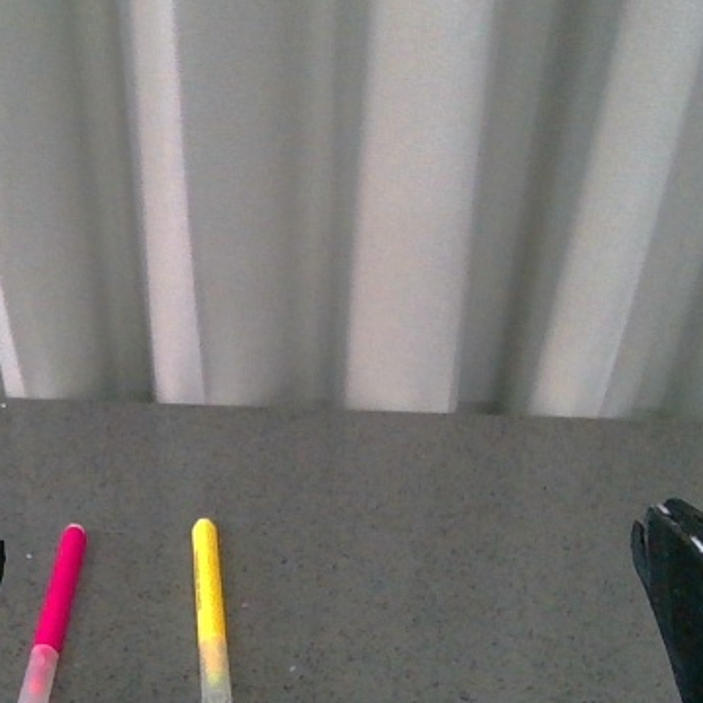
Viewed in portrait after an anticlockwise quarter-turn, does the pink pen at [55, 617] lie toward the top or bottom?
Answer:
Bottom.
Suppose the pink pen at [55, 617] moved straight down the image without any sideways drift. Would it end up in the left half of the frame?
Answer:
Yes.
